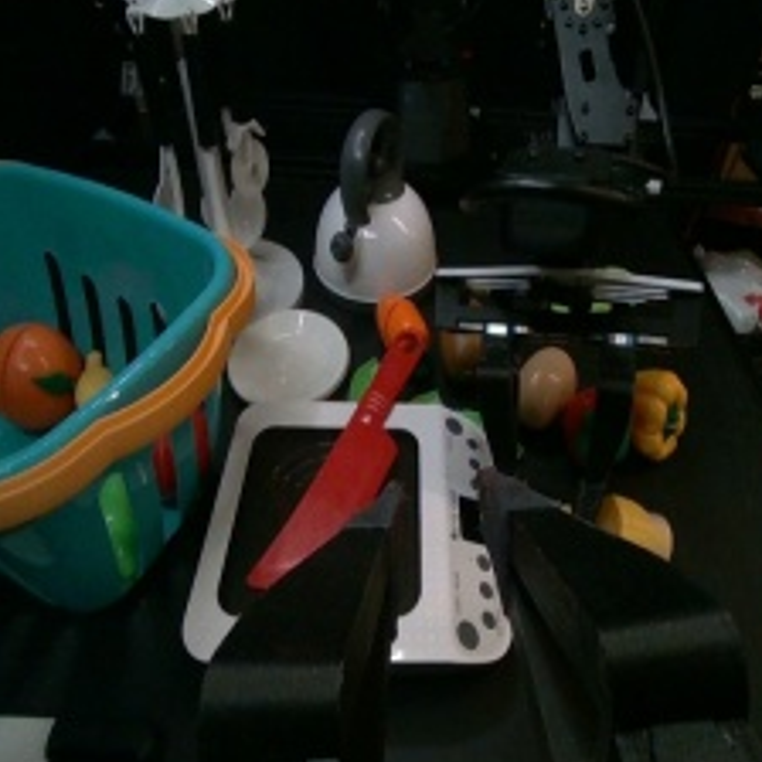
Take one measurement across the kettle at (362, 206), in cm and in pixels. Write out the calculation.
Actual size ≈ 8.8 cm
Edge pixels: (322, 214), (416, 197)
Size in pixels = √((416 − 322)² + (214 − 197)²) = 96 px
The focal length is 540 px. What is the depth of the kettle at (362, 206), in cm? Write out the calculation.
Distance from the camera = focal length × actual size / size in pixels = 540 × 8.8 / 96 = 49.5 cm
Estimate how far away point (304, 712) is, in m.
0.07
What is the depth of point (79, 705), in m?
0.28
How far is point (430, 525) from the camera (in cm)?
31.8
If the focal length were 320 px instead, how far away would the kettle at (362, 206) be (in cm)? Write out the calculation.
Distance from the camera = focal length × actual size / size in pixels = 320 × 8.8 / 96 = 29.3 cm
